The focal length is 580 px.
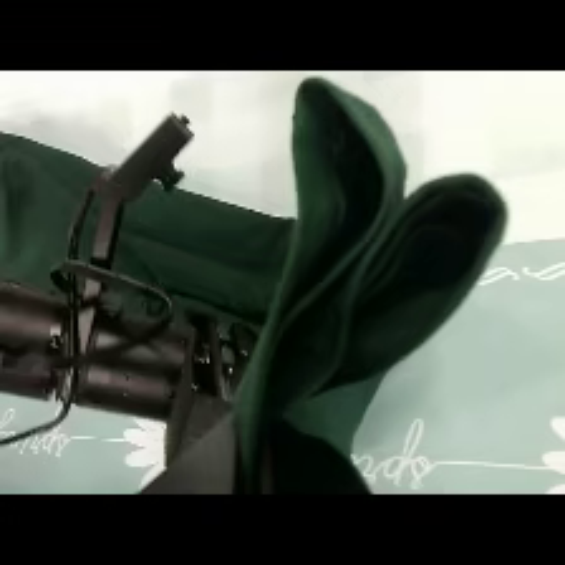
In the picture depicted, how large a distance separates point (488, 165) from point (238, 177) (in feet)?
0.573

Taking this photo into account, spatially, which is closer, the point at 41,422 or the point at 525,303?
the point at 525,303

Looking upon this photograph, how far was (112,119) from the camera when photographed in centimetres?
49.1

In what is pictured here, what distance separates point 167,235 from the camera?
16.93 inches

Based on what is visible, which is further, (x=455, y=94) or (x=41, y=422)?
(x=41, y=422)

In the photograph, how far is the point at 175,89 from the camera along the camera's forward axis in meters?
0.462

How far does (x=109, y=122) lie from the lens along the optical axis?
1.613ft

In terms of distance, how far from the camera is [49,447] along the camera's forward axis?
0.526 meters

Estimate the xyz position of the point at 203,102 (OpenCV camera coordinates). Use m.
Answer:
(-0.033, -0.165, 0.451)

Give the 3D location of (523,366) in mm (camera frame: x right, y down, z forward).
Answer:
(167, 32, 348)

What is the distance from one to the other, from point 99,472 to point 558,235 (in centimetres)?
39.3

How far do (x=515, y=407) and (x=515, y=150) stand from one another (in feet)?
0.511

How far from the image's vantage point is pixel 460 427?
366 millimetres

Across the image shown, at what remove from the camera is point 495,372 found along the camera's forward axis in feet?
1.166

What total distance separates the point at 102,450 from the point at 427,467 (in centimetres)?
27.2

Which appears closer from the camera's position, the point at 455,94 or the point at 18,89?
the point at 455,94

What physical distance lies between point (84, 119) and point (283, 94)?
18.8 centimetres

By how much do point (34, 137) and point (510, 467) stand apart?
1.550ft

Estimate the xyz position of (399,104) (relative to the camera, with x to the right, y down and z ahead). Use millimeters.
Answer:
(102, -138, 382)

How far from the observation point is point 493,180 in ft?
1.169

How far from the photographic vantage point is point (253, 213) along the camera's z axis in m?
0.428
